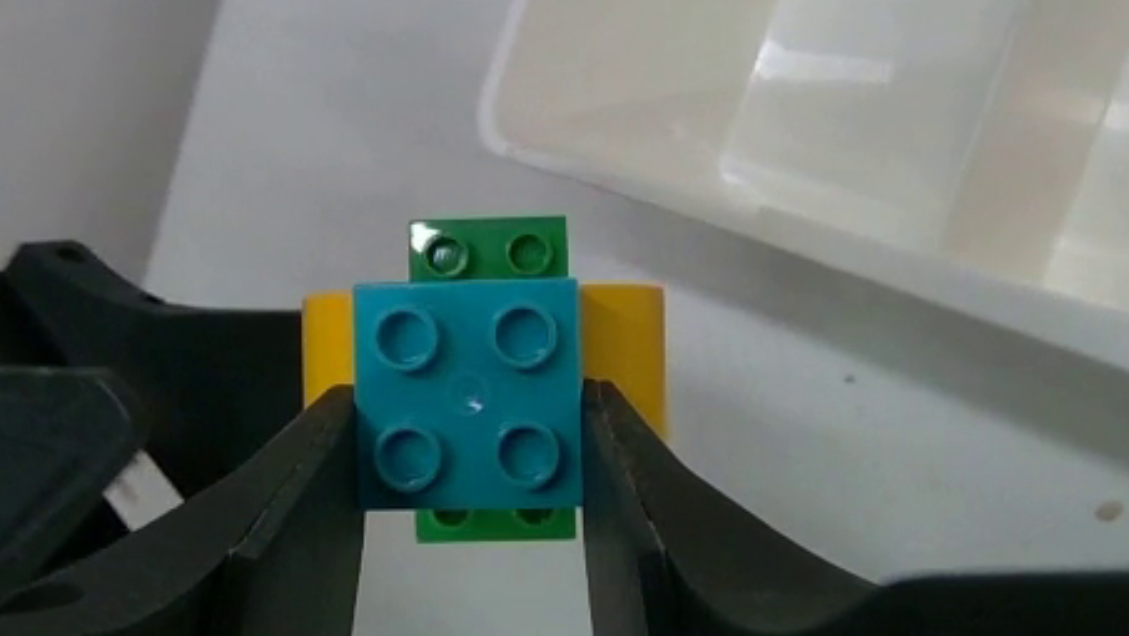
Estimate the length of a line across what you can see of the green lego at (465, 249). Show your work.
Actual size ≈ 2.5 cm
Opposite edges: (409, 251), (566, 246)
Size in pixels = sqrt((566 - 409)^2 + (251 - 246)^2) = 157 px
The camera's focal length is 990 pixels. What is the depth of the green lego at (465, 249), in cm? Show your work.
Depth = focal length * actual size / size in pixels = 990 * 2.5 / 157 = 15.8 cm
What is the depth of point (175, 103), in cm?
67.5
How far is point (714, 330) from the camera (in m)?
0.308
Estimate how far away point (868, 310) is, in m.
0.273
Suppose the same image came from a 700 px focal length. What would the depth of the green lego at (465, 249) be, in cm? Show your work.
Depth = focal length * actual size / size in pixels = 700 * 2.5 / 157 = 11.1 cm
